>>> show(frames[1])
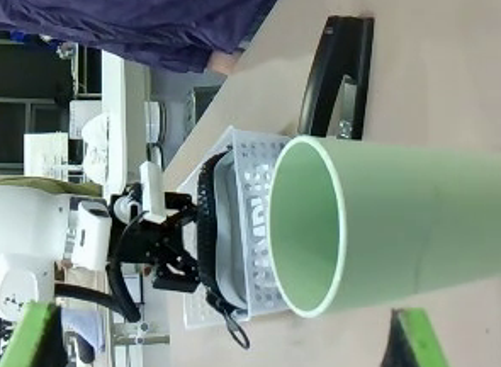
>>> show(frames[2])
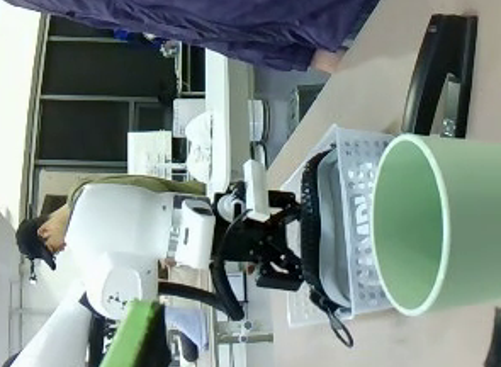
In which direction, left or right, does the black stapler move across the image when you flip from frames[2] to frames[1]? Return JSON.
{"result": "left"}
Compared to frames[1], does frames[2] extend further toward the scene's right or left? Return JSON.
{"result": "left"}
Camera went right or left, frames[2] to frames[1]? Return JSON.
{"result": "right"}
